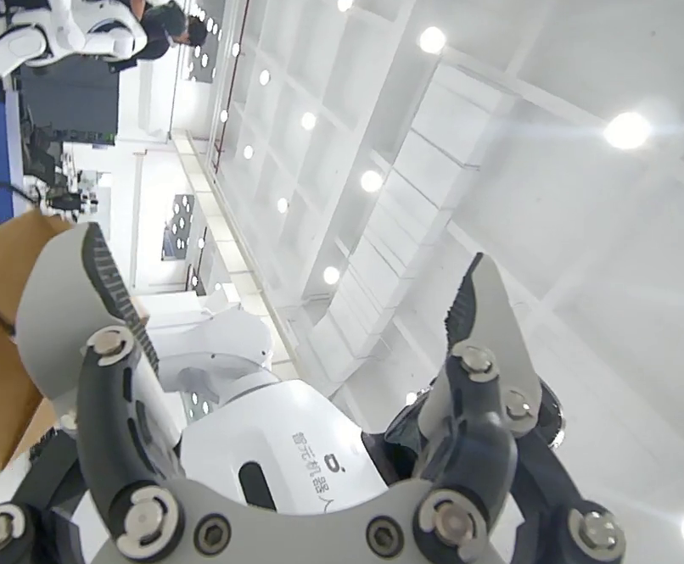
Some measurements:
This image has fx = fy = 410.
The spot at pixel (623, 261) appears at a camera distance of 562.8 cm.
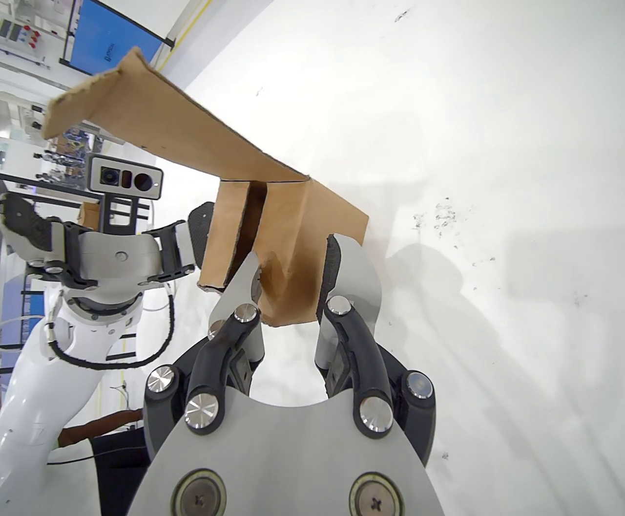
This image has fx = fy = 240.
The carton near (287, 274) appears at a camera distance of 12.6 cm.
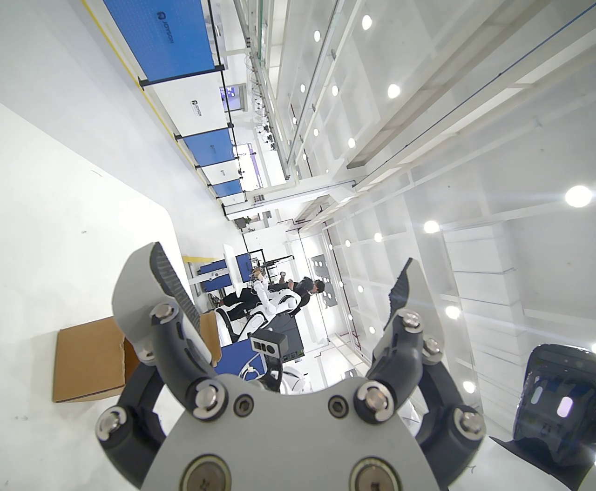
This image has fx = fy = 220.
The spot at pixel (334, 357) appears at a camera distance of 676.5 cm.
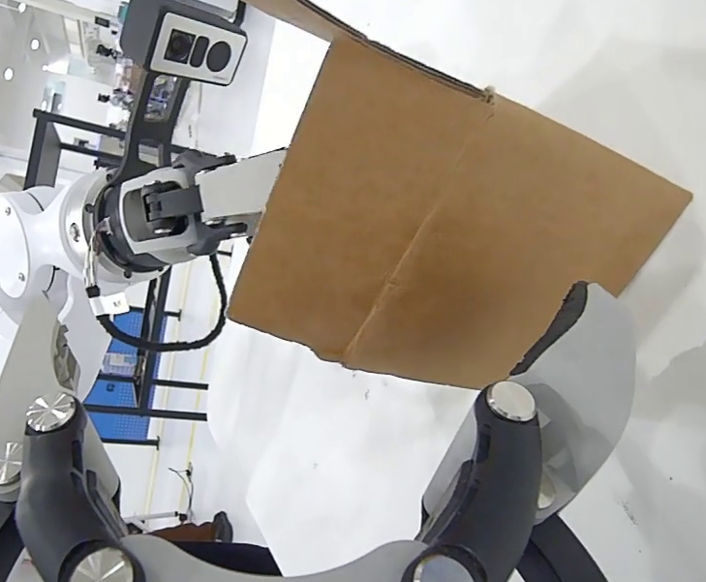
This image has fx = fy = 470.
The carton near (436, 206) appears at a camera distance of 12.7 cm.
